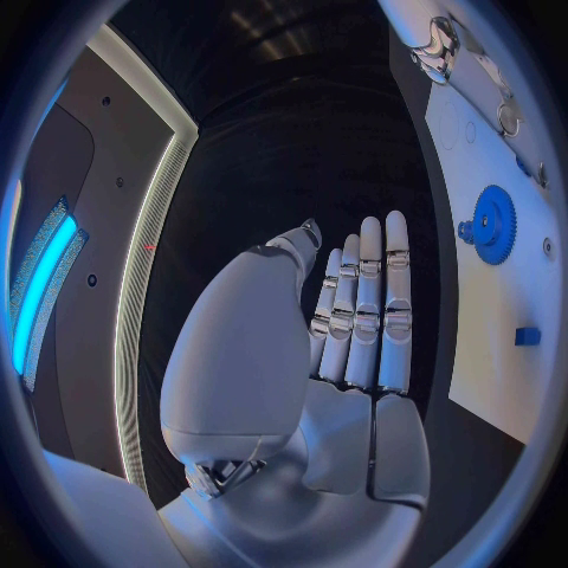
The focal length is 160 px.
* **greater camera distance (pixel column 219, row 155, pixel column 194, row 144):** Pixel column 194, row 144.
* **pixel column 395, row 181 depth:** 56 centimeters.
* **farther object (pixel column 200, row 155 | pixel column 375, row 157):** Pixel column 200, row 155.
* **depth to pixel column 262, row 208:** 77 centimeters.
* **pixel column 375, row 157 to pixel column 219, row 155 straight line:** 109 centimeters.
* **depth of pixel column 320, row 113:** 78 centimeters.
